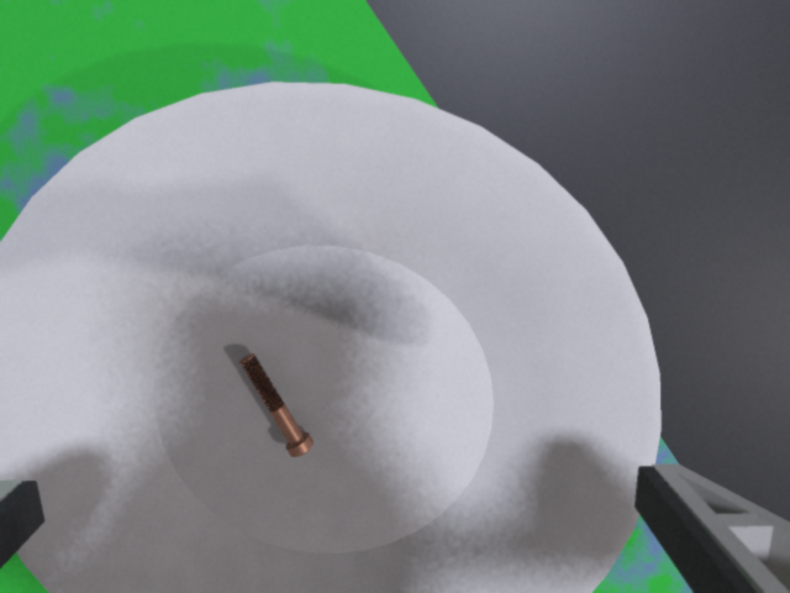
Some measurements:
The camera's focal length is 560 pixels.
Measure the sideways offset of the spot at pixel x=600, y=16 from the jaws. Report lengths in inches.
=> right by 2.0 inches
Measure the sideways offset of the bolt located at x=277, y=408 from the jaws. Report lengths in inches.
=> left by 0.7 inches
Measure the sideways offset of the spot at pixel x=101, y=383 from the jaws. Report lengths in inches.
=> left by 2.2 inches
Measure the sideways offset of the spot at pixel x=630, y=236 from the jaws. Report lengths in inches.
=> right by 2.5 inches
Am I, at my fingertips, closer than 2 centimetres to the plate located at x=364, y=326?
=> no
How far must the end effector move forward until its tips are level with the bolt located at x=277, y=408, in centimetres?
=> 3.5 centimetres
